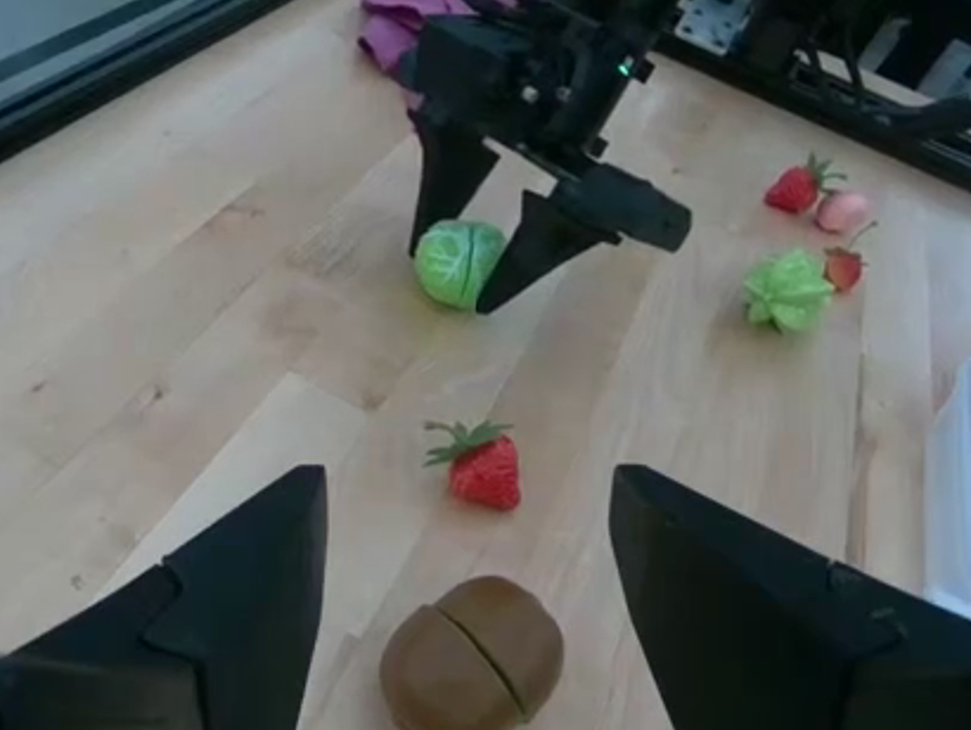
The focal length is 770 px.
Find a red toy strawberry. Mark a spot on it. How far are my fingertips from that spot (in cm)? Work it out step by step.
Where the fingertips would meet: pixel (477, 506), depth ~ 11.0 cm
Red toy strawberry: pixel (481, 451), depth ~ 34.1 cm
Ahead = object depth - fingertip depth = 34.1 - 11.0 = 23.1 cm
Right of the fingertips ~ 2.3 cm
Down from the fingertips ~ 1.6 cm
Straight-line distance = sqrt(ahead**2 + right**2 + down**2) = sqrt(23.1**2 + 2.3**2 + 1.6**2) = 23.3 cm
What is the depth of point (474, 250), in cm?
40.1
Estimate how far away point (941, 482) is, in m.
0.419
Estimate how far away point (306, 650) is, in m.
0.092
